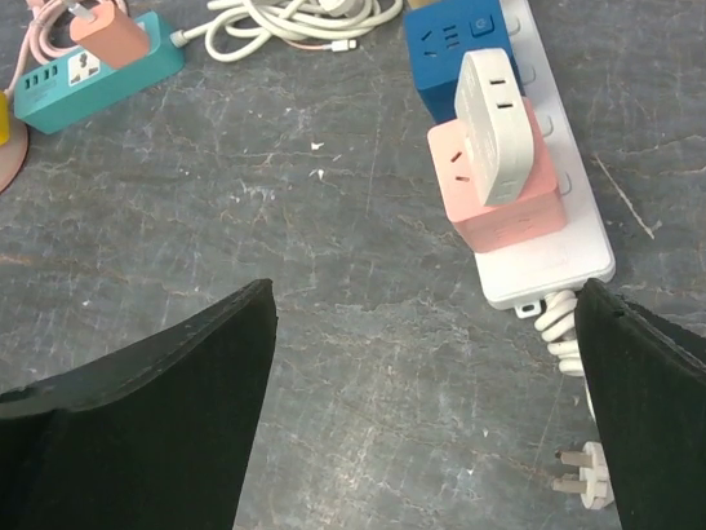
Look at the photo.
To retreat from the white plug at (491, 127), should a gripper at the image's centre head right or left in the picture?
Answer:
left
Would the pink cube at (507, 207) have to move rightward in the picture to reach its centre?
Answer:
no
Which half of the picture (right or left) would you mask so that the white plug at (491, 127) disappears?
Answer:
right
To shove the white power strip at (546, 270) toward the middle of the image, which side of it do you press on, right or left?
Answer:
right
A card covers exactly one half of the image, right or left. Which half must it be if the pink cube at (507, 207) is hidden?
Answer:
right
Would pushing the white power strip at (546, 270) toward the gripper mean moving it leftward in the camera's view?
Answer:
yes
